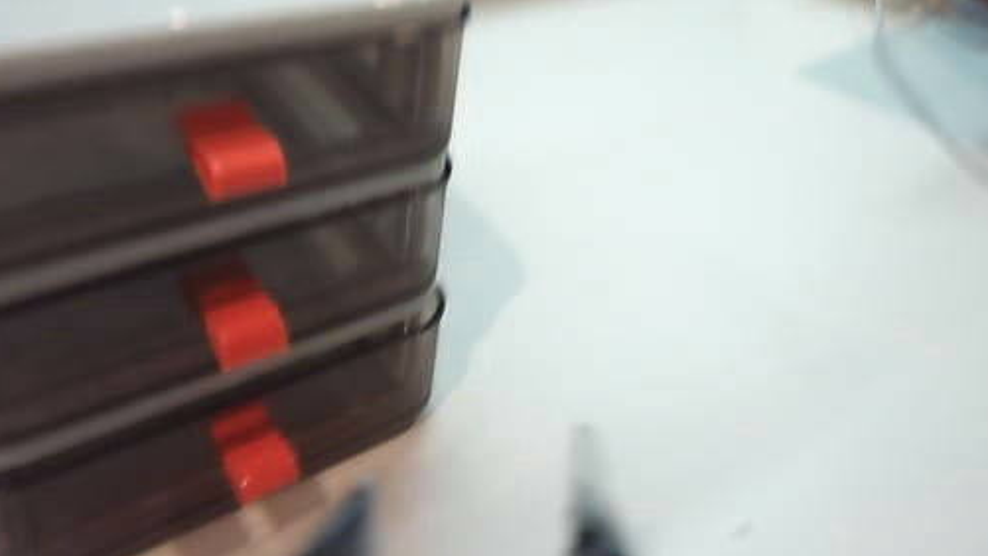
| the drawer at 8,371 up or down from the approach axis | Down. |
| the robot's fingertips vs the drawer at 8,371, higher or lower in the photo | Lower. |
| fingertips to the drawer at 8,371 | 159 mm. |
